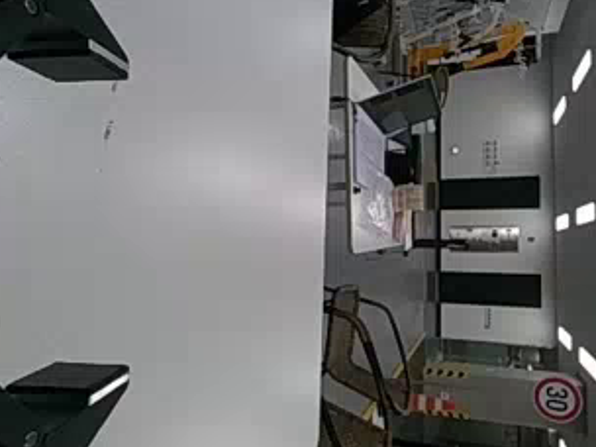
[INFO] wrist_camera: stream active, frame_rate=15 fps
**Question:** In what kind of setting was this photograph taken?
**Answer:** An indoor space resembling a parking garage

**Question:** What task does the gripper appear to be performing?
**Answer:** No handling task is evident, as the open gripper is not holding anything.

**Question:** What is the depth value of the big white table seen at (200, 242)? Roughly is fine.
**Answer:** 0.4 meters

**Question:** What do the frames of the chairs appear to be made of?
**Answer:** Dark metal

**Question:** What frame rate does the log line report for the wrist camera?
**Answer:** The log line reports a frame rate of 15 fps.

